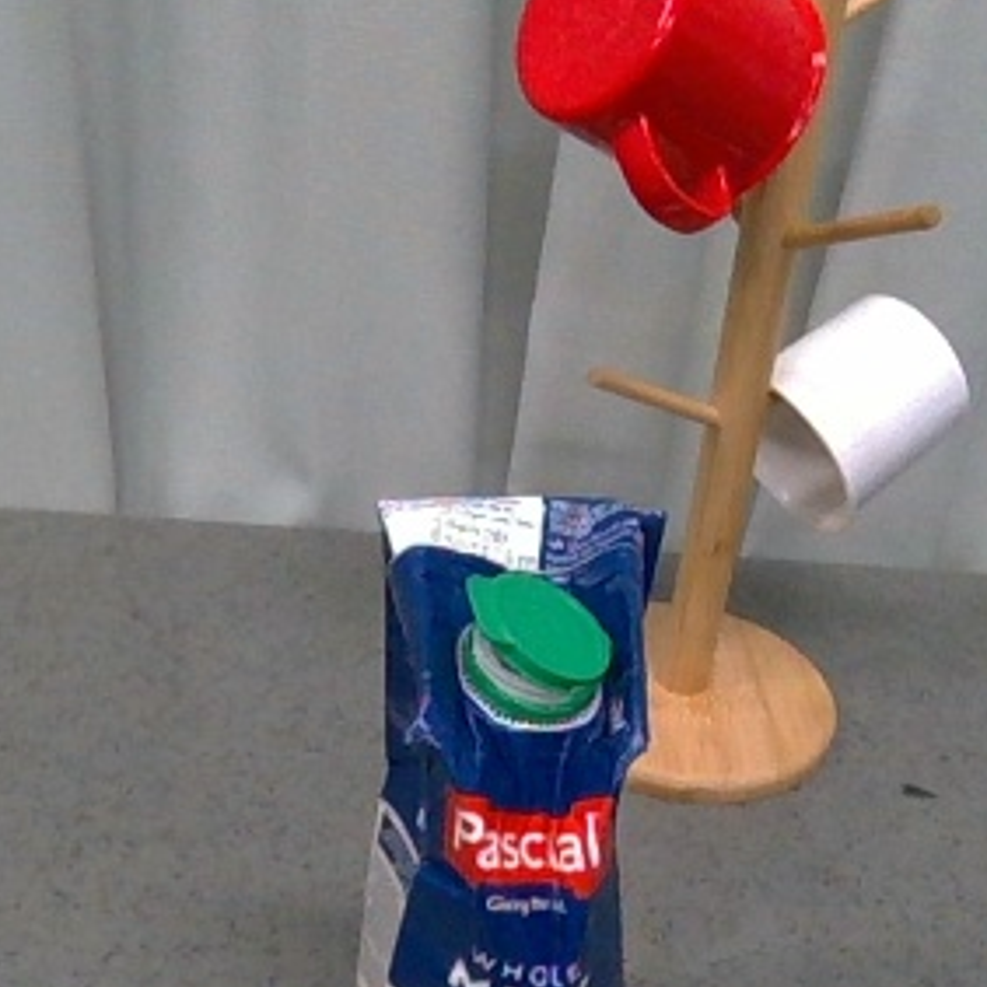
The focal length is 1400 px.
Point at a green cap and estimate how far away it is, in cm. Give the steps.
Pixel: (533, 656)
Edge pixels: (463, 647), (610, 647)
Size in the image = 610 − 463 = 147 px
Real size ≈ 3.1 cm
Distance = focal length × real size / size in the image = 1400 × 3.1 / 147 = 29.5 cm
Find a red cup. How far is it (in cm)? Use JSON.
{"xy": [673, 54], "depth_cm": 39.1}
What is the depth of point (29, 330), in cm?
67.0
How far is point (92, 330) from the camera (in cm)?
67.2
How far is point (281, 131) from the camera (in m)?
0.617
